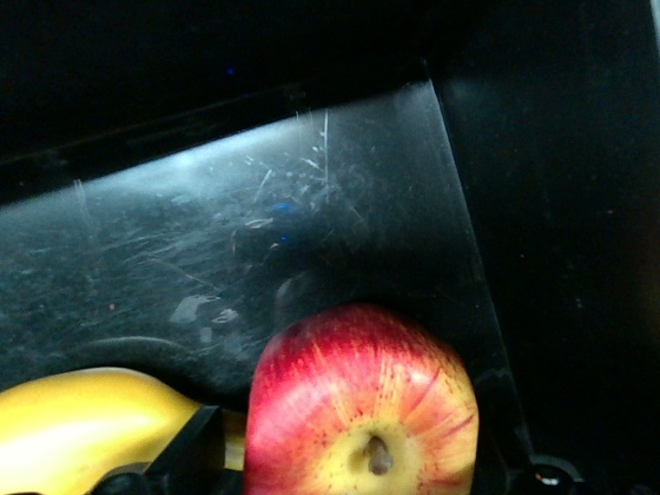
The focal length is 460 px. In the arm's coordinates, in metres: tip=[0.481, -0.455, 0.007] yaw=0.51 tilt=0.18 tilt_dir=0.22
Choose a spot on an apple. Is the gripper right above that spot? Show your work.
Apple: at (363, 426)
Spot straight below the gripper: (352, 418)
Gap right in the image ~ -0.002 m
Gap up in the image ~ 0.024 m
Image right, in the arm's axes = (cos(yaw), sin(yaw)) = (cos(0.51), sin(0.51)) = (0.873, 0.488)
Image up, in the arm's axes = (-sin(yaw), cos(yaw)) = (-0.488, 0.873)
Move = gap right * image right + gap up * image up = -0.002 * (0.873, 0.488) + 0.024 * (-0.488, 0.873) = (-0.013, 0.020) m
Goal = tip + move = (0.481, -0.455) + (-0.013, 0.020) = (0.468, -0.435) m
Distance to move = sqrt((-0.013)**2 + 0.020**2) = 0.024 m
Lined up (within 0.02 m)? 0.024 >= 0.02, so no
